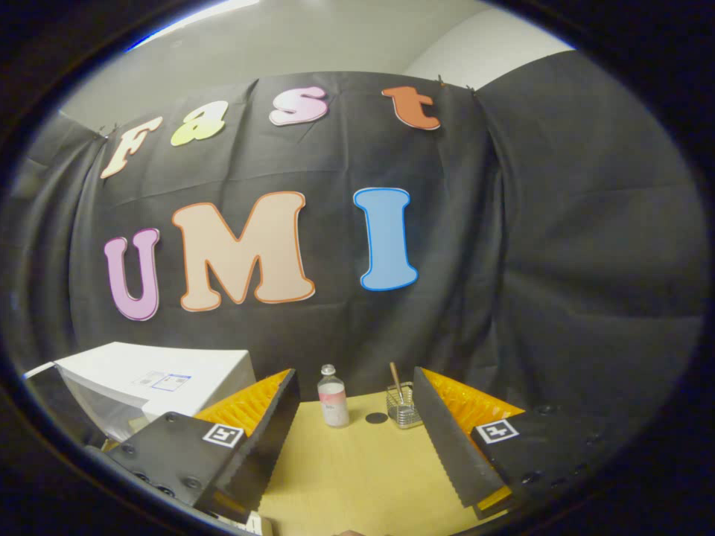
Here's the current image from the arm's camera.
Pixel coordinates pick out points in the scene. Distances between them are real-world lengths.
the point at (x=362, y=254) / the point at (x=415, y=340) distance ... 30.6 cm
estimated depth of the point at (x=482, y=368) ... 67.5 cm
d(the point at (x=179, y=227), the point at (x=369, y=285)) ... 53.5 cm
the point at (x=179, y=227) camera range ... 49.4 cm
